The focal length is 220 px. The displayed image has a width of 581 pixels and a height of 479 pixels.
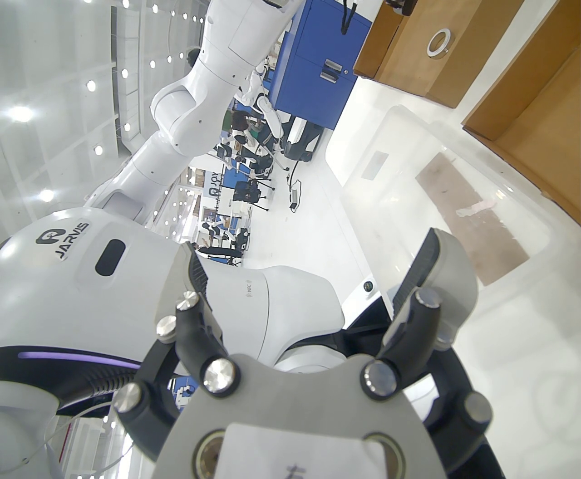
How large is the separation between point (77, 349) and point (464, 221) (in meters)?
0.533

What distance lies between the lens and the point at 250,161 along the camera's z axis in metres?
3.091

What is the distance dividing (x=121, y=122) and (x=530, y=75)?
5.946 meters

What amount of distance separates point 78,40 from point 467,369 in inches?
204.18

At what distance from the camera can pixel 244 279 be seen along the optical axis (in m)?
0.454

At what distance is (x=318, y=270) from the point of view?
70.11 inches

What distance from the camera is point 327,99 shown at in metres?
1.266

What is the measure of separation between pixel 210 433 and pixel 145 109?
6437 mm

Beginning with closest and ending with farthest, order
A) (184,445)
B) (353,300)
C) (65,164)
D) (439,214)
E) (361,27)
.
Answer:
(184,445), (439,214), (353,300), (361,27), (65,164)

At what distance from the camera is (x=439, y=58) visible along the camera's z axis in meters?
0.388

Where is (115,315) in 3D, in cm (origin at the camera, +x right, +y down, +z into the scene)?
(-23.8, 11.6, 26.7)

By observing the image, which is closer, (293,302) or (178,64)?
(293,302)

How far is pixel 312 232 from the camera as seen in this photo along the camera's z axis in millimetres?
2007

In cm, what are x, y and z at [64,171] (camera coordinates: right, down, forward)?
(-376.5, -90.8, 318.1)

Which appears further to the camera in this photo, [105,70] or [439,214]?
[105,70]

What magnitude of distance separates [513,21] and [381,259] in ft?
1.289

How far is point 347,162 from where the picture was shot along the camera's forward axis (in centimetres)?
61.4

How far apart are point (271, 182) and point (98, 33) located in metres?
3.740

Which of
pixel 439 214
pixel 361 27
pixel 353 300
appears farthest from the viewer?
pixel 361 27

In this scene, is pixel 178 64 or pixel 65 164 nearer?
pixel 65 164

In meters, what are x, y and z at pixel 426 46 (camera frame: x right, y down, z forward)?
(0.258, -0.363, 0.419)

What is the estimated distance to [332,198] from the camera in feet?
5.908

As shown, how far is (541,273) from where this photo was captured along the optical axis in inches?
8.76
